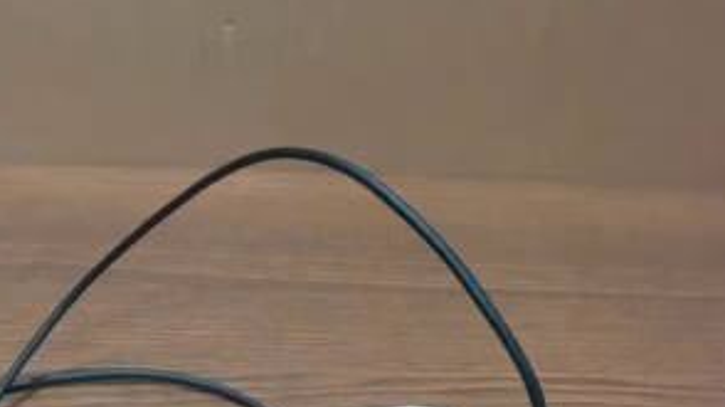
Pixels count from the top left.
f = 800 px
viewer distance to the spot at pixel <144, 210> (cm):
54.6
the spot at pixel <430, 346> z distance from camera (cm):
44.6
the spot at pixel <531, 272> depth estimate (cm):
53.2
